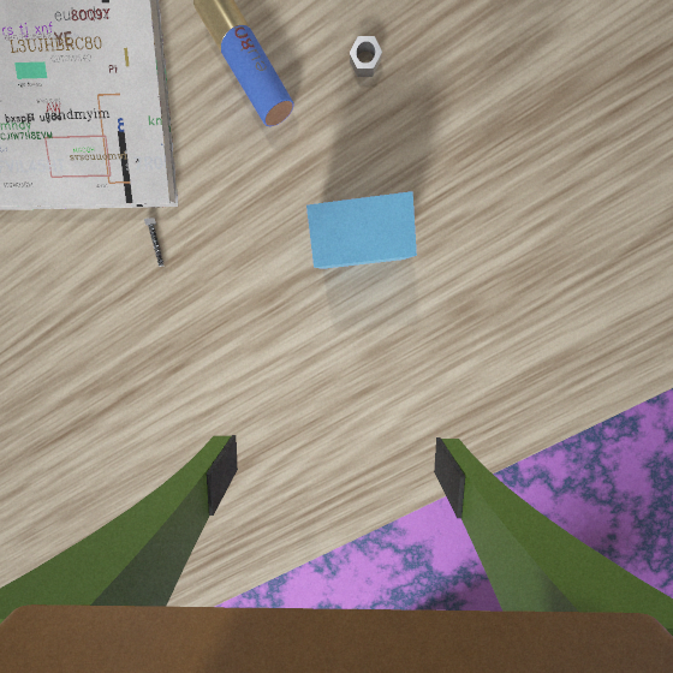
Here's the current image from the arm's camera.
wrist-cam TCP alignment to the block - 1 centimetre right, 9 centimetres up.
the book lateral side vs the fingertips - Left.
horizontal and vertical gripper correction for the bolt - 12 centimetres left, 9 centimetres up.
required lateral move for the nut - Right.
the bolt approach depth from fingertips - 11 centimetres.
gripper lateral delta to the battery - 5 centimetres left.
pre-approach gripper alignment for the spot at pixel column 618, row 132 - 17 centimetres right, 15 centimetres up.
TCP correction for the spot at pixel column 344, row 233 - 0 centimetres right, 9 centimetres up.
